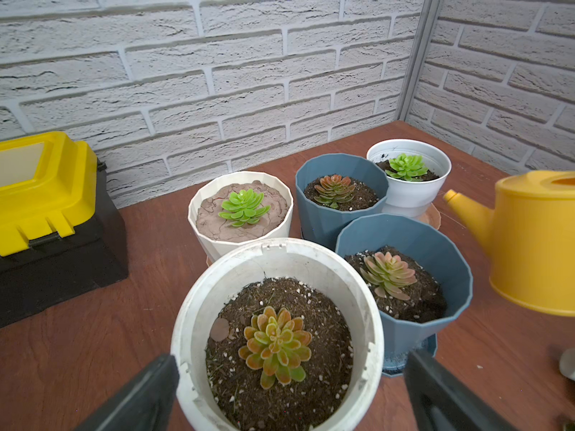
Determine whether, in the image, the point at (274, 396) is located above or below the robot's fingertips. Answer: Below.
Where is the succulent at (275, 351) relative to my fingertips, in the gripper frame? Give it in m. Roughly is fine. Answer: Left 0.01 m, then down 0.09 m, then forward 0.07 m.
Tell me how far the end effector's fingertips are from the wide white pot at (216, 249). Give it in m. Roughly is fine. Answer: 0.21 m.
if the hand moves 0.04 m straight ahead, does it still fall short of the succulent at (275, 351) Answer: Yes.
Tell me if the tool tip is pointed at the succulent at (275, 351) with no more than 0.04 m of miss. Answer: No.
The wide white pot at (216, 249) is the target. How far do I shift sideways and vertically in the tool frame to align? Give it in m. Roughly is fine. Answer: Left 0.09 m, then down 0.07 m.
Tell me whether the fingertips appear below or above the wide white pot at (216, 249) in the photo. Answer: Below.
